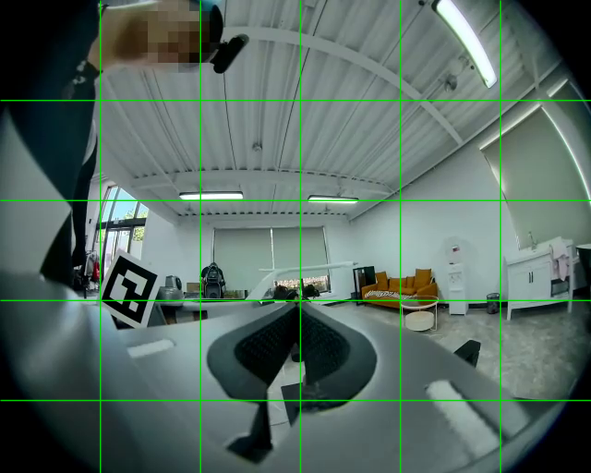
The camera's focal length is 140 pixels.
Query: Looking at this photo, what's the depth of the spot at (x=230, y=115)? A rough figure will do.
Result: 1.2 meters
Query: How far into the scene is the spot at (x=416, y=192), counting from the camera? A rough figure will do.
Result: 2.3 meters
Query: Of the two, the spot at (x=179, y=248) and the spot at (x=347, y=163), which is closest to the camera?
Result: the spot at (x=347, y=163)
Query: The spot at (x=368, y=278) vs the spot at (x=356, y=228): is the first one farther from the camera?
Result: nope
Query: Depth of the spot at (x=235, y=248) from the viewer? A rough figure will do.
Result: 3.7 meters
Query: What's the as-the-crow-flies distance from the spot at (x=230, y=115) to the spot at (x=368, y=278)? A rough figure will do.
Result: 4.3 meters
